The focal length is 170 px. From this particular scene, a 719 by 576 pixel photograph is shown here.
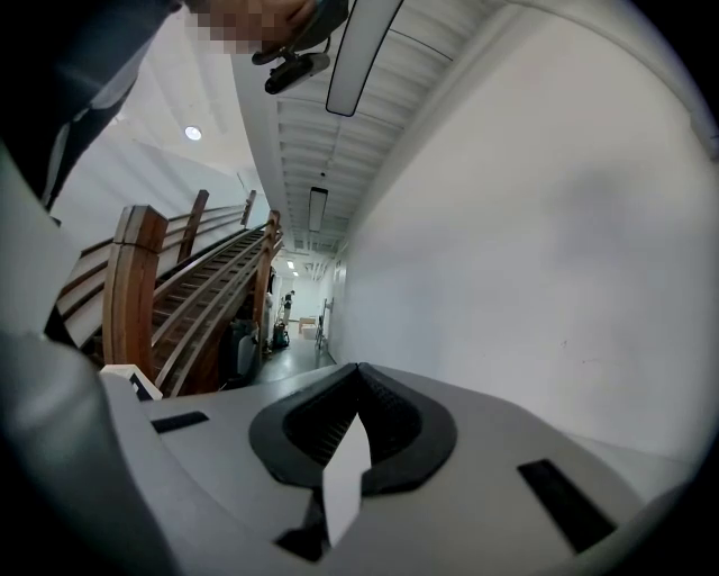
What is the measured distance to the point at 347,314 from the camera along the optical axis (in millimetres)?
2196

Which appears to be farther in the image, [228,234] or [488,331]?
[228,234]

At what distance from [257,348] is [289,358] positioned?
0.785 metres

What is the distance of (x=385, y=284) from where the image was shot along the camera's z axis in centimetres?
125.0

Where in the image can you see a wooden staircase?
(167,293)

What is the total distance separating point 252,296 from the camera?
236.6 centimetres

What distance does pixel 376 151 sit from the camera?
1.455 metres

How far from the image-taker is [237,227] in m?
3.806

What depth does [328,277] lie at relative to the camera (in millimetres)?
4043

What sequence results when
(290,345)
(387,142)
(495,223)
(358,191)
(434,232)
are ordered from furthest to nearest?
(290,345), (358,191), (387,142), (434,232), (495,223)

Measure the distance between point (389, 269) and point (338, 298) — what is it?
6.022 feet

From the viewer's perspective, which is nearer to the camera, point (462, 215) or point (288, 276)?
point (462, 215)

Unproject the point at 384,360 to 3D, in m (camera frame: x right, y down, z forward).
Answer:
(0.176, 0.520, 1.102)

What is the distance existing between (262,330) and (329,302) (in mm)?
1652

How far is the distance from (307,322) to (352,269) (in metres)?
2.372

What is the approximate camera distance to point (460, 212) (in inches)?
24.18

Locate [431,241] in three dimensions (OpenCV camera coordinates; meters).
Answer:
(0.360, -0.215, 0.787)

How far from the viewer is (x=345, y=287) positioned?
252.1cm
